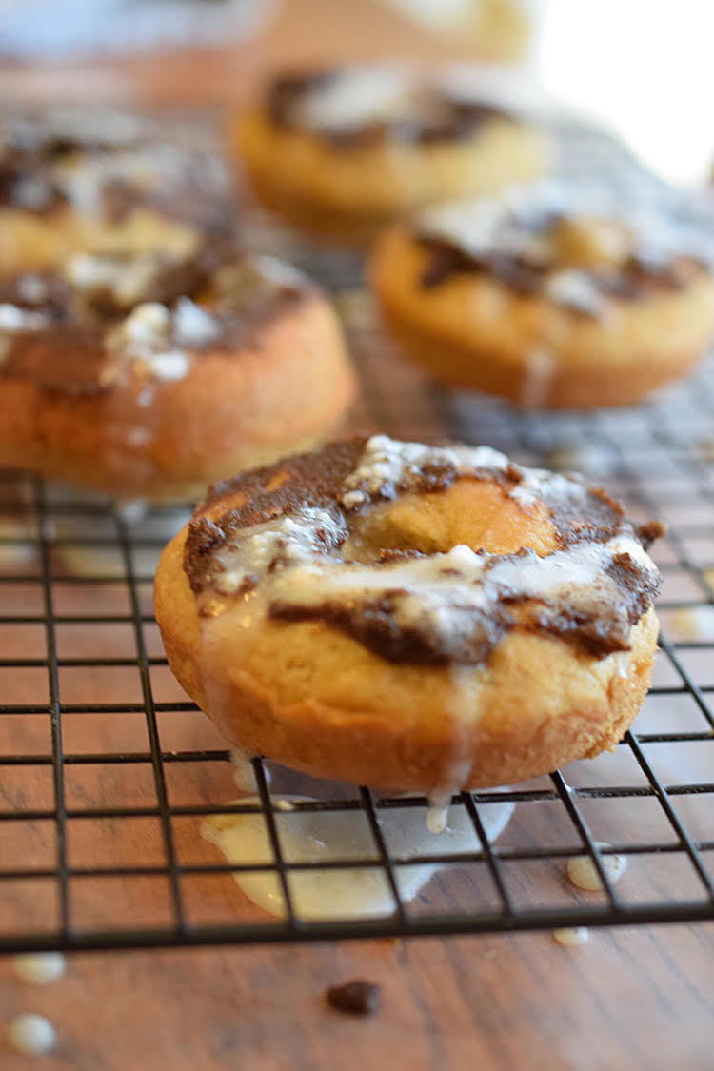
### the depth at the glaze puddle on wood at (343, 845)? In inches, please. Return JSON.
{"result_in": 11.3}

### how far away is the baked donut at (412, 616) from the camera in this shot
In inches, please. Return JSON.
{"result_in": 10.7}

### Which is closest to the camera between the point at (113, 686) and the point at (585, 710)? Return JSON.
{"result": "point at (585, 710)"}

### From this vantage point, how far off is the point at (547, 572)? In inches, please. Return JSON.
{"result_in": 11.2}

